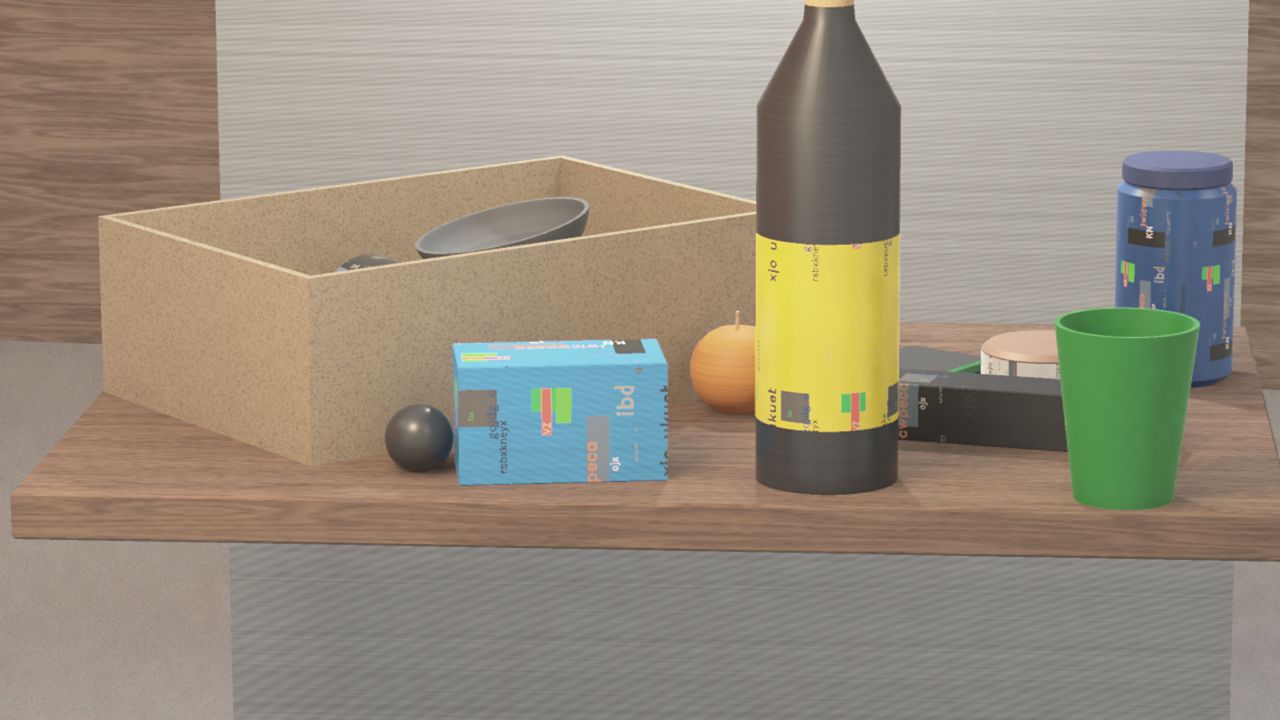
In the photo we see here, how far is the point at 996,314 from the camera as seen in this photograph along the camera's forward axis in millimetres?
3439

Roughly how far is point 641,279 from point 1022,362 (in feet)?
0.84

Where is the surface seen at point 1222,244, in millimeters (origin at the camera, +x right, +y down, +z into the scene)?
(389, -77, 2943)

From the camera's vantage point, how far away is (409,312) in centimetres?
278.2

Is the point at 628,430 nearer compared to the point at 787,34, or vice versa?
the point at 628,430

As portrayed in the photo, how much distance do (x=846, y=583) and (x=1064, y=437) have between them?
0.73 m

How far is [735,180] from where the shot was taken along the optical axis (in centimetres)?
343.2

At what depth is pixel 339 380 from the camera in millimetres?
2759

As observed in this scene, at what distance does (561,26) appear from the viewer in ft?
11.21

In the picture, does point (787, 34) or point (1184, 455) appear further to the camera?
point (787, 34)

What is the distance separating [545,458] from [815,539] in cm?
17.7

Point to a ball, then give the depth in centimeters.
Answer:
(418, 438), 271.8 centimeters

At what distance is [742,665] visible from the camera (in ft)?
11.54

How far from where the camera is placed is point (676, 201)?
3.04m

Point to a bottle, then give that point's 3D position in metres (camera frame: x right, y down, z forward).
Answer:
(827, 263), at (0.113, -0.058, 2.651)

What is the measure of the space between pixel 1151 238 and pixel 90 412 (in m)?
0.71

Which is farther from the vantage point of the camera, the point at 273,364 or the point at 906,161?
the point at 906,161

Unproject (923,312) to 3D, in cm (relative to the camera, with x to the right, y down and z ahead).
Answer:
(22.1, -3.7, 344.3)

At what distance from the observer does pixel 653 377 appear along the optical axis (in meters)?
2.70
